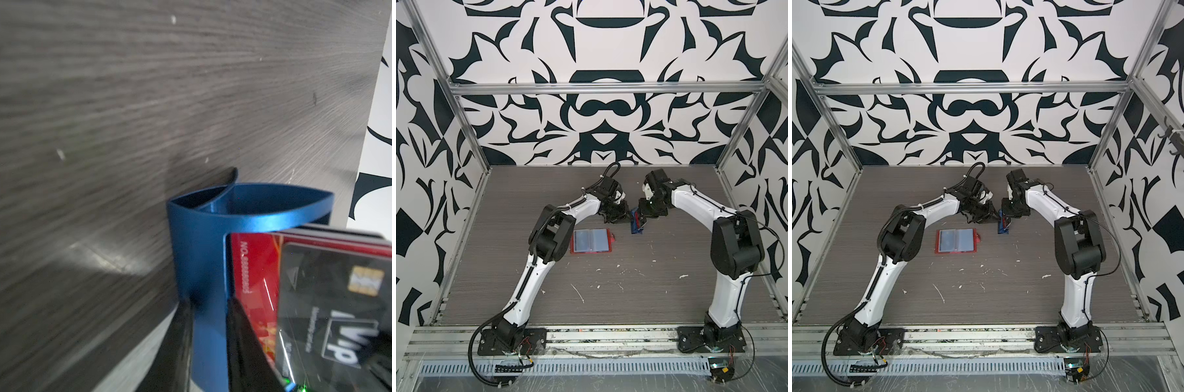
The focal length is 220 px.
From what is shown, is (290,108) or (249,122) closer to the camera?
(249,122)

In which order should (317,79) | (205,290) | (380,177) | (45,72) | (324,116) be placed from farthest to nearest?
(380,177) > (324,116) > (317,79) > (205,290) > (45,72)

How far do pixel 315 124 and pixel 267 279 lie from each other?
0.493 feet

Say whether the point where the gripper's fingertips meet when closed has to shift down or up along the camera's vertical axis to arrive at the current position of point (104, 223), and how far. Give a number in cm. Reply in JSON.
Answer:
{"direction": "up", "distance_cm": 4.1}

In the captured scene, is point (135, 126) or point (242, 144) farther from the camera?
point (242, 144)

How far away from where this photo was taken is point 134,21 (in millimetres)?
57

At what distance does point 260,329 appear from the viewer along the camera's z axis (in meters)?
0.084

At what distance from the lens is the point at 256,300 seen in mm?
80

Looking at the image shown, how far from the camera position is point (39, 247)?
5.4 centimetres

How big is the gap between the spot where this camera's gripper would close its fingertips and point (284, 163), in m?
0.104

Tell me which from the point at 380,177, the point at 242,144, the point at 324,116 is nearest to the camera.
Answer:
the point at 242,144

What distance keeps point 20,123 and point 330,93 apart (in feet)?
0.736

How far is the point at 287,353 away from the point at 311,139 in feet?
0.488

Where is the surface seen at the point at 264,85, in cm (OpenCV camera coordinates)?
(3.4, -5.1, 10.6)

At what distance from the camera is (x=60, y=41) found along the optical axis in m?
0.047

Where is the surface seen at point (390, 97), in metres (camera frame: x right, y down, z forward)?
(0.366, -0.174, 0.397)

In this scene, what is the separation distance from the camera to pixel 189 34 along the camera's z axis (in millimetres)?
69

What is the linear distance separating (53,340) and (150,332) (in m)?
0.038

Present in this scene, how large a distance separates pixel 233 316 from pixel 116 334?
1.65 inches

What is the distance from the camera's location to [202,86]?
78 millimetres

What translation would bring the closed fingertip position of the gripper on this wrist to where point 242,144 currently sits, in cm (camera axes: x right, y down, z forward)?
(2.0, -7.2, 0.9)

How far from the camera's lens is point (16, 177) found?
0.157 feet

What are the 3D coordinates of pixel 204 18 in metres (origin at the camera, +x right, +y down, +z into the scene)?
(0.003, -0.055, 0.071)

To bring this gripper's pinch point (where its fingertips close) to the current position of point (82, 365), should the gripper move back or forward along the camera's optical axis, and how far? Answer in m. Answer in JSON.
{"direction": "back", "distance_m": 0.026}

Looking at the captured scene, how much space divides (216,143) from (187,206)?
28mm

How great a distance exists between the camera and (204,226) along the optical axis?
0.231 feet

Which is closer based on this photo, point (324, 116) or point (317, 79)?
point (317, 79)
